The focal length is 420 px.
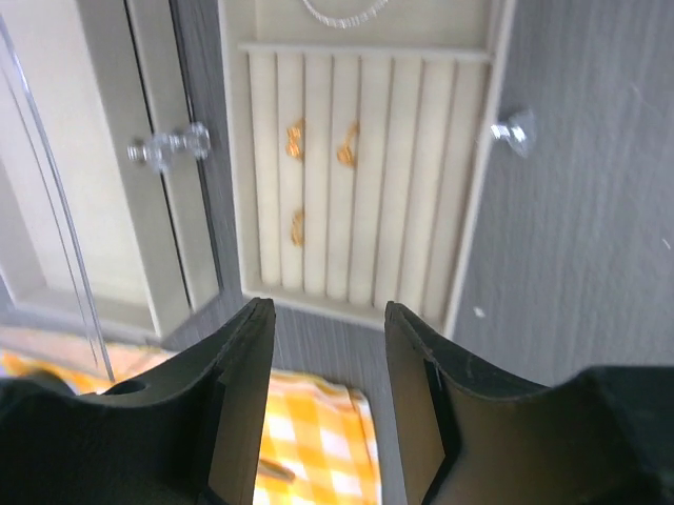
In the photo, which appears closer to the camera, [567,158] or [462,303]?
[567,158]

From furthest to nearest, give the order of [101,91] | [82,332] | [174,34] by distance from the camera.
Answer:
1. [82,332]
2. [174,34]
3. [101,91]

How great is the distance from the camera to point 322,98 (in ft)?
0.686

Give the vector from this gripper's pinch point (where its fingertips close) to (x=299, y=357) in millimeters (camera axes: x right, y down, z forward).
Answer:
(-26, 59, 163)

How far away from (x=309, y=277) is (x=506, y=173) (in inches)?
4.99

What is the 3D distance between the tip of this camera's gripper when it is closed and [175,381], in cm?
8.0

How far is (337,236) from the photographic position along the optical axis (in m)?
0.239

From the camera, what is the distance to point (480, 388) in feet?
0.225

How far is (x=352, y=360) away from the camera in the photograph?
0.969 feet

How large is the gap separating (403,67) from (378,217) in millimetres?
75

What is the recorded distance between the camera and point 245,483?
0.100m

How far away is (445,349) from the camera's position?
0.094 m

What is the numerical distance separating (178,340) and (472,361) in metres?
0.317

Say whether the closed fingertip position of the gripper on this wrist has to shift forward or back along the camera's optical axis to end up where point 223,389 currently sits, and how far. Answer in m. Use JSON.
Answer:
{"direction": "back", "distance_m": 0.070}

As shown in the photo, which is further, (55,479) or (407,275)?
(407,275)

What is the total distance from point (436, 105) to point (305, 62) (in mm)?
68

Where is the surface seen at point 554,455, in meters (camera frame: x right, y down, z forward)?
(0.023, 0.021, 0.043)

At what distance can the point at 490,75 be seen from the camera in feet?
0.580

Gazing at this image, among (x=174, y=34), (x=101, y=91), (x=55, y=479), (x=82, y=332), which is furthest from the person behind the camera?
(x=82, y=332)

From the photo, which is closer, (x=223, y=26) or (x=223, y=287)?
(x=223, y=26)

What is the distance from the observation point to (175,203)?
0.819 feet

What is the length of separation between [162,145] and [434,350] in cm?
18.1

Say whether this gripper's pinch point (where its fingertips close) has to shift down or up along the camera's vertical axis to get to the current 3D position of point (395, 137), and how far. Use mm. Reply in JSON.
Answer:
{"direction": "up", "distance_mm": 76}

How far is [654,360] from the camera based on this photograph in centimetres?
22.1

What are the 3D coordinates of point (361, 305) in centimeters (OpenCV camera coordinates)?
(1.4, 3.1, 25.2)

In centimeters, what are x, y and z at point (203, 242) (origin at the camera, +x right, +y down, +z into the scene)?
(-9.1, -0.8, 28.0)

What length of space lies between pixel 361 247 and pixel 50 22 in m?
0.201
